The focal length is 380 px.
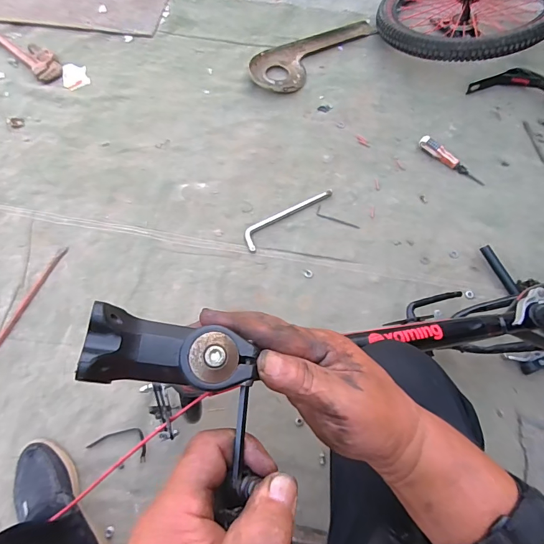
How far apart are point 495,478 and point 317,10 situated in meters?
1.377

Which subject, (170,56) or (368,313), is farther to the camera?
(170,56)

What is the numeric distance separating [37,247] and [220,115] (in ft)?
1.872

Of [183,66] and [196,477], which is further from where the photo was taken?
[183,66]

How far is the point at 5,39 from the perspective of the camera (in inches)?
44.02

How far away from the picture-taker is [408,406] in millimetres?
244

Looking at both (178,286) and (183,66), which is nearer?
(178,286)

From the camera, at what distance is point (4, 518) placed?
0.699 meters

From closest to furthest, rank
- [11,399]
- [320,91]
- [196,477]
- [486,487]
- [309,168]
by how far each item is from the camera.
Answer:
[196,477]
[486,487]
[11,399]
[309,168]
[320,91]

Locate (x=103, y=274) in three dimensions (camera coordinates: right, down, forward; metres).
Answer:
(-0.383, 0.005, 0.870)

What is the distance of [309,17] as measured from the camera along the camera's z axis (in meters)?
1.215

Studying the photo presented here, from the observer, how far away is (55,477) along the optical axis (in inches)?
26.76

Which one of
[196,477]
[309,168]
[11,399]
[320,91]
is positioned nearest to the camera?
[196,477]

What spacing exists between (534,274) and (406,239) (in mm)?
290

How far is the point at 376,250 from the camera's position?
2.931 ft

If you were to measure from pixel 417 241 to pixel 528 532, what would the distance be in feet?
2.434

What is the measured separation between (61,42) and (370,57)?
909mm

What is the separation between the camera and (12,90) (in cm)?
106.4

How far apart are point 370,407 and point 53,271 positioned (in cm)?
85.8

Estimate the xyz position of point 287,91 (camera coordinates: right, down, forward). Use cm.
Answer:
(4.5, -50.8, 107.6)

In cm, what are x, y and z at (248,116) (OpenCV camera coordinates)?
(-6.4, -42.5, 104.6)

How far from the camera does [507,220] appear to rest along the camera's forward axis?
0.912 metres

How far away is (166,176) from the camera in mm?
971
